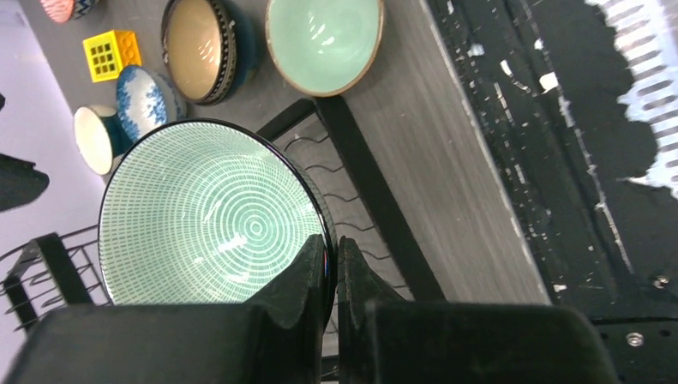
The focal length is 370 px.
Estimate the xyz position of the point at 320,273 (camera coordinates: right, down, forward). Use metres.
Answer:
(-0.005, 0.021, 0.097)

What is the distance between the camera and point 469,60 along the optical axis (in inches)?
12.50

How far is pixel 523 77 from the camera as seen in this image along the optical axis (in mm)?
299

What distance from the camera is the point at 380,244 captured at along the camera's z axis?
1.354 feet

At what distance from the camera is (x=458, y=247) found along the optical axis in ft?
1.215

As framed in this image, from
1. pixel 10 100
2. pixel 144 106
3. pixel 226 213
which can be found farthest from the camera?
pixel 10 100

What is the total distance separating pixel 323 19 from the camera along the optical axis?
0.347m

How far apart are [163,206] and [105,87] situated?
1.943 feet

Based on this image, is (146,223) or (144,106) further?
(144,106)

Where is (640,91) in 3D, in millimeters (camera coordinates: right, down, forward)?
(212, -71, 261)

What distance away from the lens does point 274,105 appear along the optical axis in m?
0.446

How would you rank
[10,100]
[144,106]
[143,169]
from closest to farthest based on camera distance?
1. [143,169]
2. [144,106]
3. [10,100]

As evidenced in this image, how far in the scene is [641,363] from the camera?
30.6 centimetres

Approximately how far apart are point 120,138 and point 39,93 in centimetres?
30.3

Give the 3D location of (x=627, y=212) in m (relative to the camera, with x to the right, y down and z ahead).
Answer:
(0.221, 0.016, 0.284)

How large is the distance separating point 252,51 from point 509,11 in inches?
9.67

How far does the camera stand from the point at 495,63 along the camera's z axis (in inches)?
12.11

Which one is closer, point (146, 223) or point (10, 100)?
point (146, 223)

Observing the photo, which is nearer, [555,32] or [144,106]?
[555,32]

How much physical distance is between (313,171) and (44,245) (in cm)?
26.6

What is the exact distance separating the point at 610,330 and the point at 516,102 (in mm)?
210

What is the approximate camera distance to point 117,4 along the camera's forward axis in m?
0.555

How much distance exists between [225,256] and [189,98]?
0.285m
